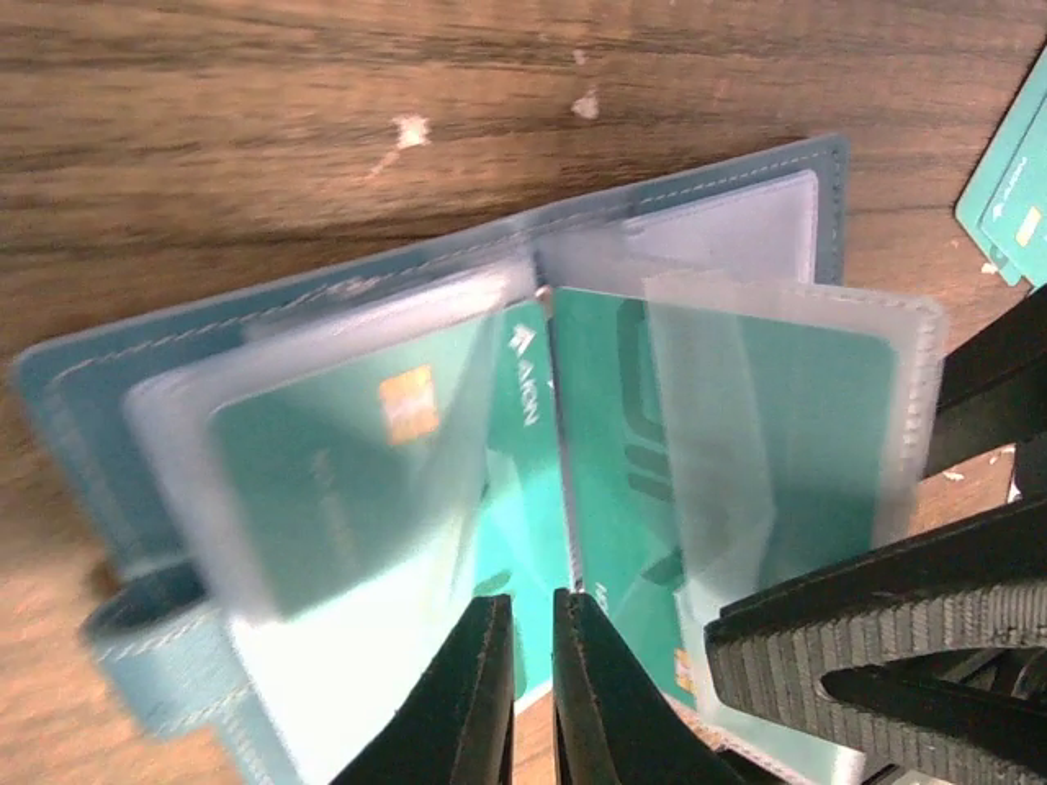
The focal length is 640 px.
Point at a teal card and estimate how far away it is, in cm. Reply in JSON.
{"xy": [380, 465], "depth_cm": 9.9}
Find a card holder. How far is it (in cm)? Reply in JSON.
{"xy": [154, 638], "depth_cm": 9.2}
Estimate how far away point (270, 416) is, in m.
0.09
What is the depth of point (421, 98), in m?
0.10
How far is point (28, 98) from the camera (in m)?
0.08
